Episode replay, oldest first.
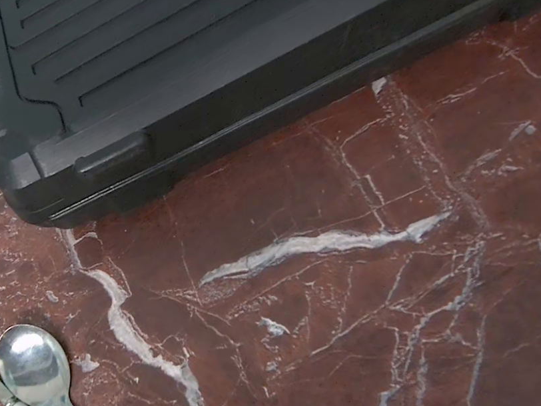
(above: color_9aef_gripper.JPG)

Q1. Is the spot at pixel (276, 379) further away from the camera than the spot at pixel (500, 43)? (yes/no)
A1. no

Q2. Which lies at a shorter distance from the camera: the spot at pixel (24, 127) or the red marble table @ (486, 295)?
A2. the spot at pixel (24, 127)

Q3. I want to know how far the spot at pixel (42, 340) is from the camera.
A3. 0.231m

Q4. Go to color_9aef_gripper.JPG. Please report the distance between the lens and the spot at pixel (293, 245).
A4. 0.259m

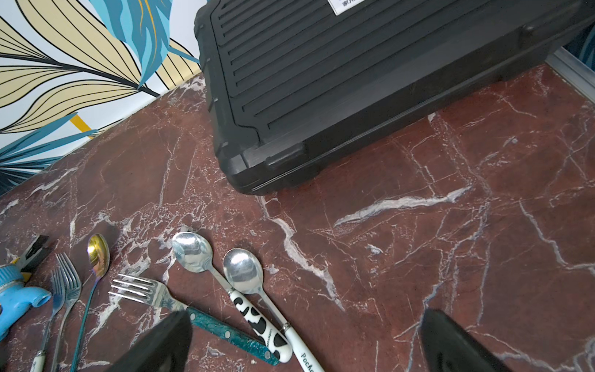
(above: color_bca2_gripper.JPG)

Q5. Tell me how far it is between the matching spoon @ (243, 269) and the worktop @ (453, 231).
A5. 0.202m

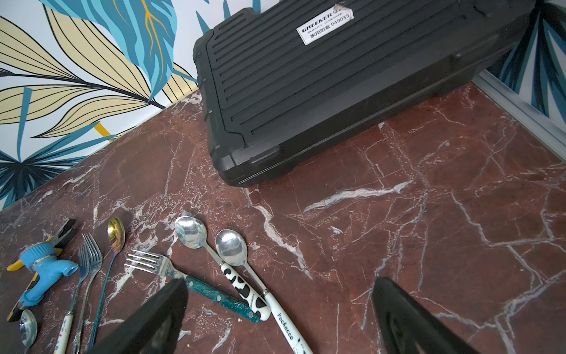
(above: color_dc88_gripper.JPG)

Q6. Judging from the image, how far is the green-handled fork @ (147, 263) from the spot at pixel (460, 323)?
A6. 0.389m

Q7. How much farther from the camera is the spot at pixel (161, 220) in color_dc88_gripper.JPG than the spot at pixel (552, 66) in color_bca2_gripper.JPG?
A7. 0.100m

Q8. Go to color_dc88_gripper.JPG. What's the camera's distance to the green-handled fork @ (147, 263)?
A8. 0.308m

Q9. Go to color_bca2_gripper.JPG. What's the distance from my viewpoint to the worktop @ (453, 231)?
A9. 0.217m

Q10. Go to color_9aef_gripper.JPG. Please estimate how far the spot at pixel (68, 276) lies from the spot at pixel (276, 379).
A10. 0.135m

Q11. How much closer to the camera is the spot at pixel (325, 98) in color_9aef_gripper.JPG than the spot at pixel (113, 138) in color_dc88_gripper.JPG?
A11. 0.230m

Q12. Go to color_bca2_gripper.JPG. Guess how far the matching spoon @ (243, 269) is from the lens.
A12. 0.254m

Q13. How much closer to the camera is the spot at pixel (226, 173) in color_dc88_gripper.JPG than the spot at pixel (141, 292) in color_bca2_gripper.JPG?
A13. 0.069m

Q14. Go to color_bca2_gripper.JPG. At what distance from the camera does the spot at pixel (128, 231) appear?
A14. 0.356m

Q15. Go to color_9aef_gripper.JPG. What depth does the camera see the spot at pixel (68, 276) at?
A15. 0.260m

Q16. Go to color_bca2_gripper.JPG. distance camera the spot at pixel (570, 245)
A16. 0.186m

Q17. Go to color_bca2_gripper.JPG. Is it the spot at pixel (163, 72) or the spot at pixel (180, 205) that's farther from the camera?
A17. the spot at pixel (163, 72)

